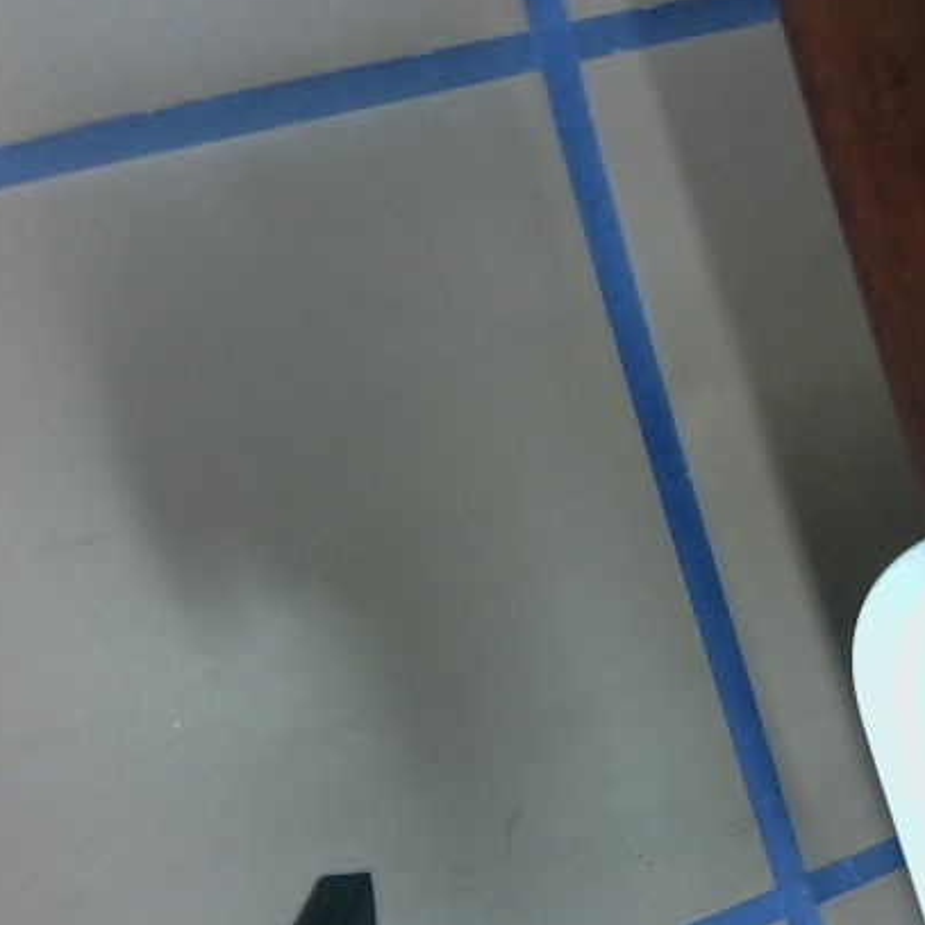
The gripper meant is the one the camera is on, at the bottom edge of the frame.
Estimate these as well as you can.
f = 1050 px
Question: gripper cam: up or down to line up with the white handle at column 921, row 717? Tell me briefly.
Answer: Up, toward the white handle at column 921, row 717.

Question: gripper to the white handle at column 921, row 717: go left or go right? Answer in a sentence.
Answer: I'd say right.

